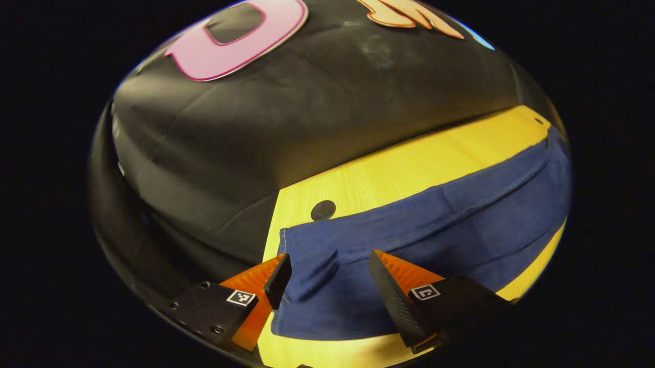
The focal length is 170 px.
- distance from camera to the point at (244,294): 66 mm.
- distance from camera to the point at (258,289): 80 mm.
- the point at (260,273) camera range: 102 mm.
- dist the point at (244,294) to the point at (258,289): 14 mm.
